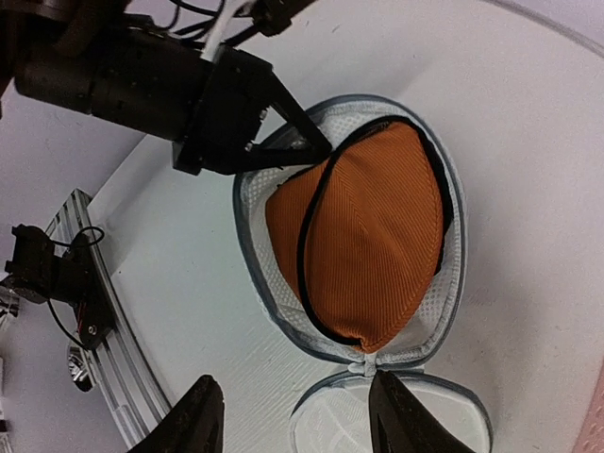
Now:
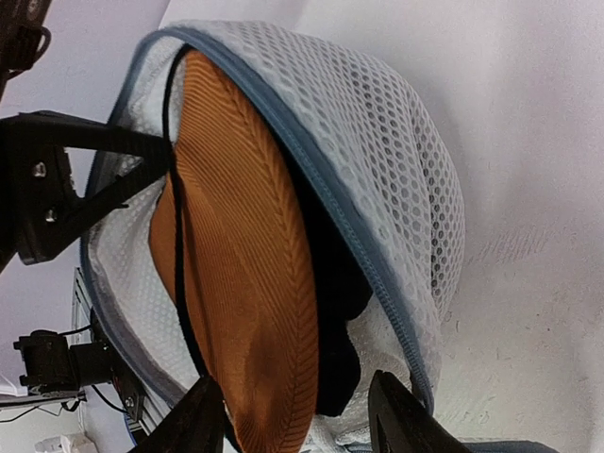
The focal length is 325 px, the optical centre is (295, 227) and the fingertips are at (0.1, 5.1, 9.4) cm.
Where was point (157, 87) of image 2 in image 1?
[343, 119]
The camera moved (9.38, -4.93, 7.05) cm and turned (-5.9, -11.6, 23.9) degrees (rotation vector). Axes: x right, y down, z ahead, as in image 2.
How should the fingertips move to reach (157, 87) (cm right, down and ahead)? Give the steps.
In image 1: (343, 119)
Lens distortion: too large to triangulate
Depth by eye: about 11.9 cm
Right of the camera: about -5.8 cm
Down from the camera: about -5.9 cm
From the fingertips = (right, down, depth) - fingertips = (-5.8, -5.9, 11.9) - (0.1, 5.1, 9.4) = (-5.9, -11.0, 2.5) cm
Between the fingers? no
